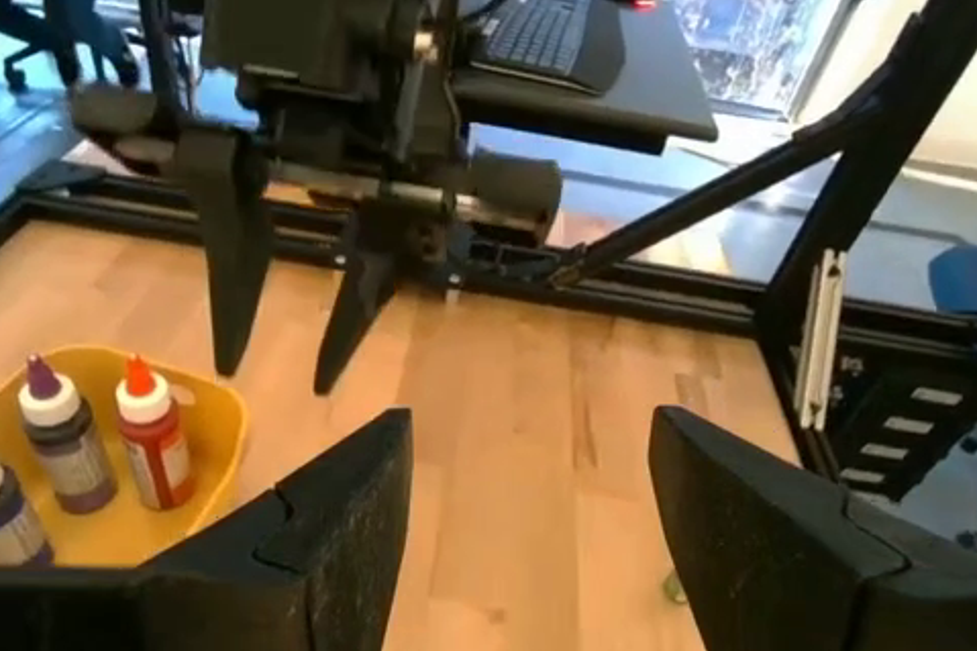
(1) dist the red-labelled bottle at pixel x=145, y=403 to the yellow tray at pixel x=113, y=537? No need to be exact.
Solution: Around 10 cm.
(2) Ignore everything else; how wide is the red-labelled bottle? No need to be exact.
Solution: Around 3 cm.
